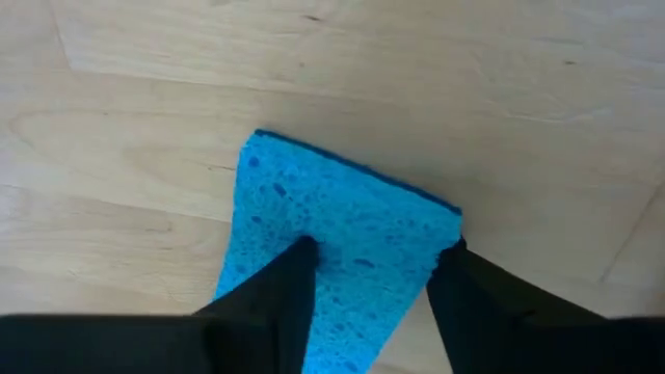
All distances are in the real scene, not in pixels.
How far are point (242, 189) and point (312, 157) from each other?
23mm

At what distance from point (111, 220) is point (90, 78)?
0.182 ft

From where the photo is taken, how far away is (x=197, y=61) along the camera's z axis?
90 mm

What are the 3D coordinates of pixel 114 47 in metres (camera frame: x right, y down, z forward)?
(-0.061, -0.040, 0.092)

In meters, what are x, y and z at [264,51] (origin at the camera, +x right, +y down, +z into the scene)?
(-0.018, -0.035, 0.085)

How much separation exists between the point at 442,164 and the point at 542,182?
0.026 m

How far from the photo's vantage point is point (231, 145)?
10.0 centimetres

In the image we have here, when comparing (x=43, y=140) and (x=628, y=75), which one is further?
(x=43, y=140)

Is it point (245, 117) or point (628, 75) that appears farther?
point (245, 117)

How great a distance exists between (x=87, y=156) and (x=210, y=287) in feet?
0.214

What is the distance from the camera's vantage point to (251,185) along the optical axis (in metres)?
0.095

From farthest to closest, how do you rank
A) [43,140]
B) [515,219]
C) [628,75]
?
[43,140]
[515,219]
[628,75]

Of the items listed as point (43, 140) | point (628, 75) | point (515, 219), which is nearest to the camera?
point (628, 75)

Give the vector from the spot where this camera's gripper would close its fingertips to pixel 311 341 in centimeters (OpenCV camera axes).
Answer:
(-1.8, 3.2, 0.2)

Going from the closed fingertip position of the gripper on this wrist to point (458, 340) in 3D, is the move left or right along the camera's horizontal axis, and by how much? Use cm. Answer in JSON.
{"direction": "right", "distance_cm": 1.9}

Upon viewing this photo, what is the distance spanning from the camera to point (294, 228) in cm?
9.6

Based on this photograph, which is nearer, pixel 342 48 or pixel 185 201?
pixel 342 48

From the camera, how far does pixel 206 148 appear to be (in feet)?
0.337

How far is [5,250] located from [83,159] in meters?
0.083

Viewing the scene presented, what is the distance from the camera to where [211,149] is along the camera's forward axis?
0.336 ft

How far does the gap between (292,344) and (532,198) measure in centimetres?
7.2

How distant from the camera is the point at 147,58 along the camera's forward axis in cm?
9.2

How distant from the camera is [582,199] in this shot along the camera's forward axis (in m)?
0.087

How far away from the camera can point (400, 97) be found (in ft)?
0.274

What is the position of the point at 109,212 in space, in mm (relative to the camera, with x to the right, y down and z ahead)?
(-85, 9, 126)

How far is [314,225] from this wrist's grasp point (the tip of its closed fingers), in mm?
23

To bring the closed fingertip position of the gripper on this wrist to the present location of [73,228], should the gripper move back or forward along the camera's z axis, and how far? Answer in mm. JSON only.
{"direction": "forward", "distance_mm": 25}
